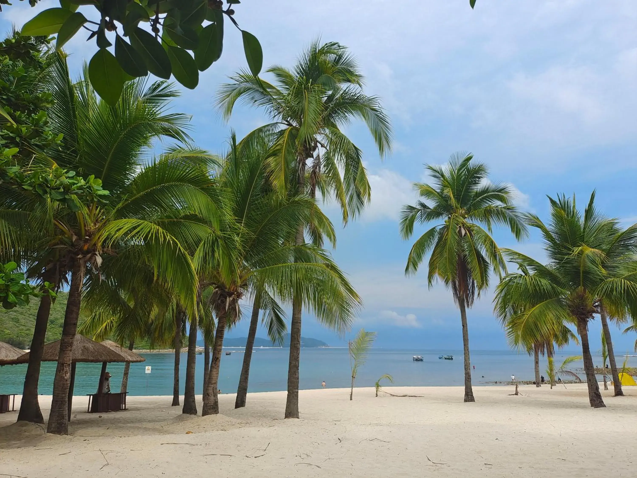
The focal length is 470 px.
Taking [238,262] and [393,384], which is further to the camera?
[393,384]

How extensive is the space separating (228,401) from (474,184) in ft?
40.1

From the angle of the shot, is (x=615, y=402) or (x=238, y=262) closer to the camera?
(x=238, y=262)

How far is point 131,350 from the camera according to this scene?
19531mm

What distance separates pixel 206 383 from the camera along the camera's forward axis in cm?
1262

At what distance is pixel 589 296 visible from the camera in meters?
14.6

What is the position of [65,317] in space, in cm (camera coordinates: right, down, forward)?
(-443, 137, 830)

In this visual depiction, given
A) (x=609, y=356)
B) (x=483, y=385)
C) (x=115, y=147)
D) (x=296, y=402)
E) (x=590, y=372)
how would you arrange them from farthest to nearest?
(x=483, y=385) → (x=609, y=356) → (x=590, y=372) → (x=296, y=402) → (x=115, y=147)

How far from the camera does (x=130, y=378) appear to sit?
53.8 meters

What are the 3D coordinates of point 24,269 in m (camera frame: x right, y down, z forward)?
(-6.01, 0.61, 9.66)

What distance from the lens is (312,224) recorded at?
45.4 feet

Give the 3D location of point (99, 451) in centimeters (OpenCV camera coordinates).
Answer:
(-312, 302, 674)

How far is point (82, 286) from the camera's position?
8.82 metres

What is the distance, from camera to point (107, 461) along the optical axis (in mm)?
6215

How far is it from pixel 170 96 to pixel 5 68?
3905 millimetres

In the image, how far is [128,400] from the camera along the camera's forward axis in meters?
20.3

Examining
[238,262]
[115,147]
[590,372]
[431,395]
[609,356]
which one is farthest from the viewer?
[431,395]

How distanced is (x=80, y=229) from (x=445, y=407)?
1289 centimetres

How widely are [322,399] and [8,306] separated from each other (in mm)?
18557

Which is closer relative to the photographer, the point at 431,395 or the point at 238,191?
the point at 238,191

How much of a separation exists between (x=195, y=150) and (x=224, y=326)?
4.69m

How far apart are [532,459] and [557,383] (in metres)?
31.2

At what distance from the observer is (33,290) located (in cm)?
276
